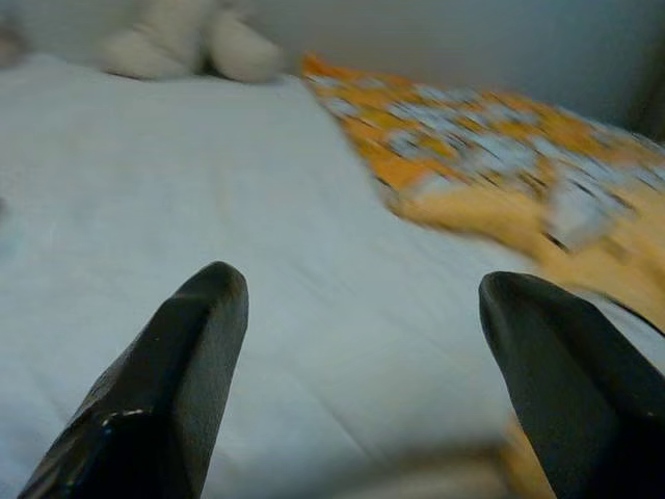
quick q: the orange blanket at [487, 157] farther from cam than pixel [620, 368]?
yes

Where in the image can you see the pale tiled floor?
not visible

